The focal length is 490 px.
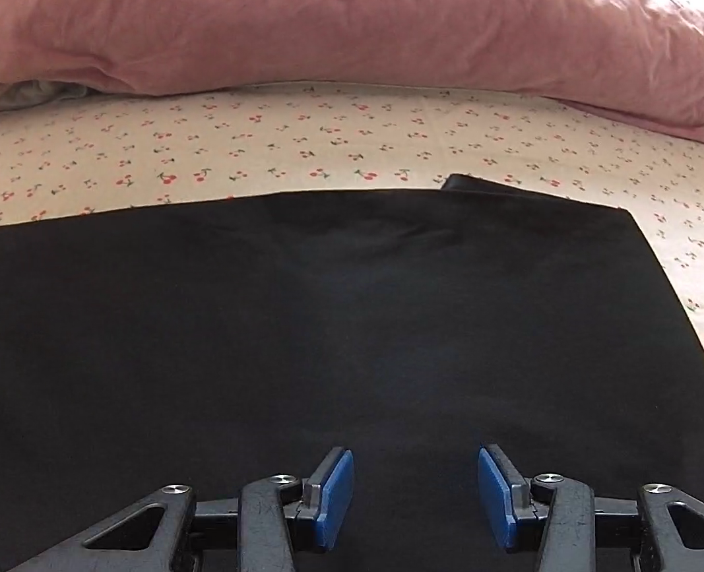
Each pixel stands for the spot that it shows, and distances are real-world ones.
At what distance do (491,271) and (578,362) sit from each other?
0.231ft

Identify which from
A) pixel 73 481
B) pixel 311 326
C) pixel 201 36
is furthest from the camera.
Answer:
pixel 201 36

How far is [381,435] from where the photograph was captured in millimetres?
186

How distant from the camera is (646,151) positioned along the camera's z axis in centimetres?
48.8

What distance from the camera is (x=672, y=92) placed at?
512mm

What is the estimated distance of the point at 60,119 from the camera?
1.474 feet

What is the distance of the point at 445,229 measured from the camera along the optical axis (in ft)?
0.915

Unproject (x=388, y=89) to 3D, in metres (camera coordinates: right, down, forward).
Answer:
(0.035, -0.219, 0.517)

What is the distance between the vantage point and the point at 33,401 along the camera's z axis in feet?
0.607

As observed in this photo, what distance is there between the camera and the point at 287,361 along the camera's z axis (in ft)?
0.697

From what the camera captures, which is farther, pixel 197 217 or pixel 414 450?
pixel 197 217

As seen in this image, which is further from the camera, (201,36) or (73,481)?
(201,36)

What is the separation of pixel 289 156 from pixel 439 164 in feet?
0.386

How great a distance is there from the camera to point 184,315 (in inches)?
9.00

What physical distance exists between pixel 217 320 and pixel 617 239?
247 mm

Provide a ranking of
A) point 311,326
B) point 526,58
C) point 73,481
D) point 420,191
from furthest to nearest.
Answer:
point 526,58 > point 420,191 > point 311,326 > point 73,481

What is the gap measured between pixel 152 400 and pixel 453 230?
0.605 feet

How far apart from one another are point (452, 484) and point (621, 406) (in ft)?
0.300

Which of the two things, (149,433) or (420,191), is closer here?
(149,433)

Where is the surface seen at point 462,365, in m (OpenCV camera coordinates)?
(0.049, 0.035, 0.214)

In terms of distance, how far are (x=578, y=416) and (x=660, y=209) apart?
279mm

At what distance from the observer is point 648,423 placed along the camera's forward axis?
187 millimetres

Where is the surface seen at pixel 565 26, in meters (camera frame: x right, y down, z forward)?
(0.227, -0.303, 0.465)
